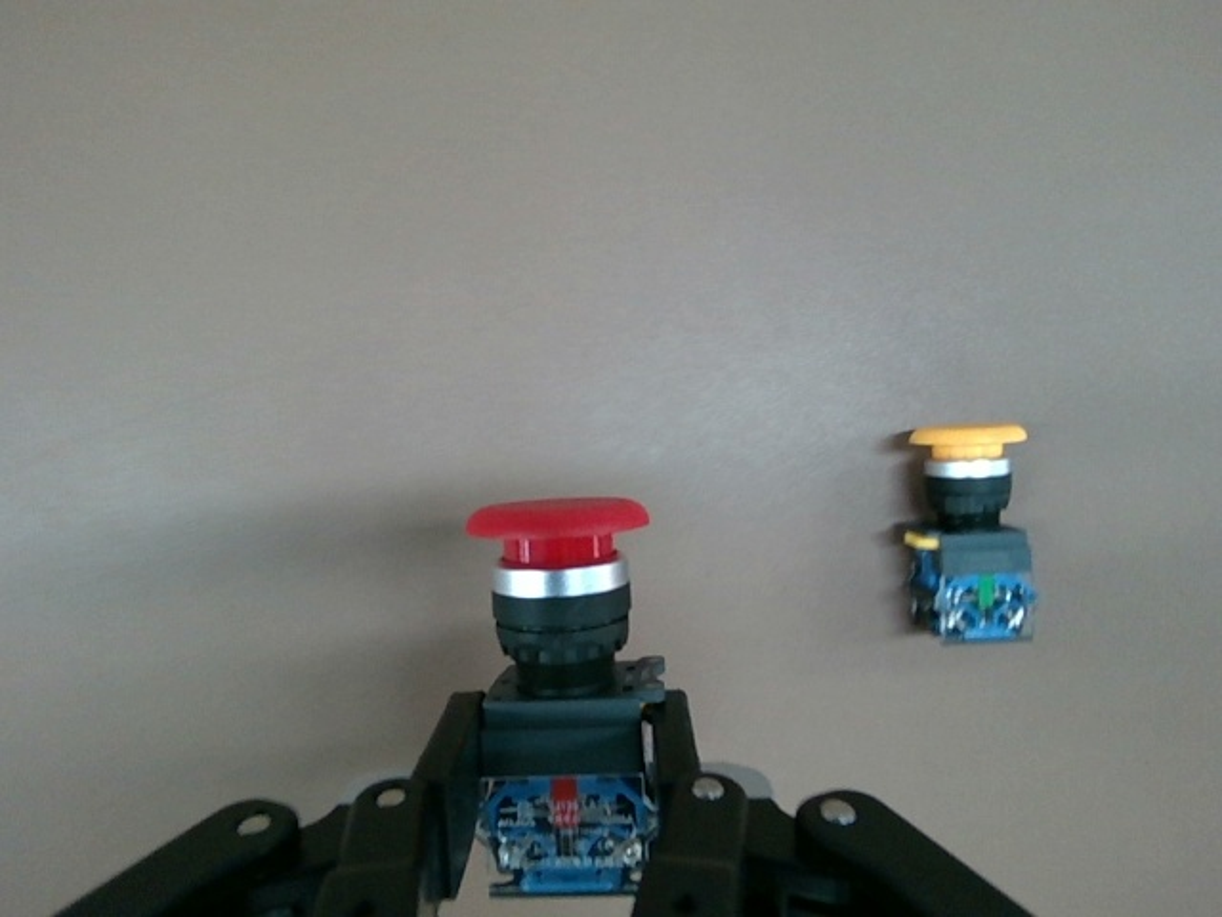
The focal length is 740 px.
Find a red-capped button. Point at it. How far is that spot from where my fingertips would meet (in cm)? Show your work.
Where the fingertips would meet: pixel (566, 730), depth ≈ 16.4 cm
Red-capped button: pixel (562, 533), depth ≈ 14.4 cm
Forward = object depth − fingertip depth = 14.4 − 16.4 = -2.0 cm
Right of the fingertips ≈ 0.0 cm
Down from the fingertips ≈ -4.6 cm
Distance = √(forward² + right² + down²) = √((-2.0)² + 0.0² + (-4.6)²) = 5.0 cm
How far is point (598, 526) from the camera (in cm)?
14.7
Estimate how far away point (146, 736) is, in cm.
28.4
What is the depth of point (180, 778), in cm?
28.4
